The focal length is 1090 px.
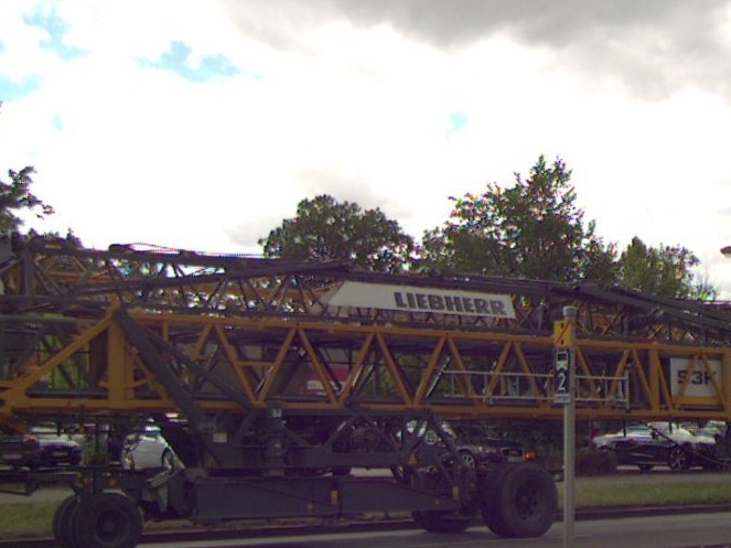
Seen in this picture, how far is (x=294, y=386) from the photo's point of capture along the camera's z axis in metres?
14.1

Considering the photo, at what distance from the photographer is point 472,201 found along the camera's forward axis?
94.5 ft

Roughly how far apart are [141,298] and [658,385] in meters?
8.74

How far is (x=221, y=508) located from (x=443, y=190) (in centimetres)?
1713

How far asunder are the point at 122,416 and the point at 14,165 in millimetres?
10274

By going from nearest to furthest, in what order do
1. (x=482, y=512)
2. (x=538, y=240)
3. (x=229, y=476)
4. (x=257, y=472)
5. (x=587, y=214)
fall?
(x=257, y=472) < (x=229, y=476) < (x=482, y=512) < (x=538, y=240) < (x=587, y=214)

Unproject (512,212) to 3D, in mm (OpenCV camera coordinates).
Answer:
(3852, -1520, 28557)

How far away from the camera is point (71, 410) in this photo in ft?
41.9

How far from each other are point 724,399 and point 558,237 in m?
10.2

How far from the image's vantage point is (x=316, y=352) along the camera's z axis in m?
14.3

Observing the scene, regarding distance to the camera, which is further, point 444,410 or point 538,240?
point 538,240

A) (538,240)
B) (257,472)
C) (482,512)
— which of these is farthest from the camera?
(538,240)

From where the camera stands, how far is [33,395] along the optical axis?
42.6 ft

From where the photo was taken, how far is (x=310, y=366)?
14241mm

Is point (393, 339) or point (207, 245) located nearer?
point (207, 245)

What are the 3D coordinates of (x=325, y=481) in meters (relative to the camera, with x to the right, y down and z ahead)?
(-0.51, 2.55, 13.69)

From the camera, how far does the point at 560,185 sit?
2927 centimetres

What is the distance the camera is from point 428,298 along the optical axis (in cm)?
1563

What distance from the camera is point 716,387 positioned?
17888 mm

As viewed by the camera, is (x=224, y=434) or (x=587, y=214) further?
(x=587, y=214)

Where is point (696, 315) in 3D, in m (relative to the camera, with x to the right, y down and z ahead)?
(5.67, 0.69, 18.34)

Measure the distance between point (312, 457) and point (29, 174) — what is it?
1160cm

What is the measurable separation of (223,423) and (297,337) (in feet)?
4.89
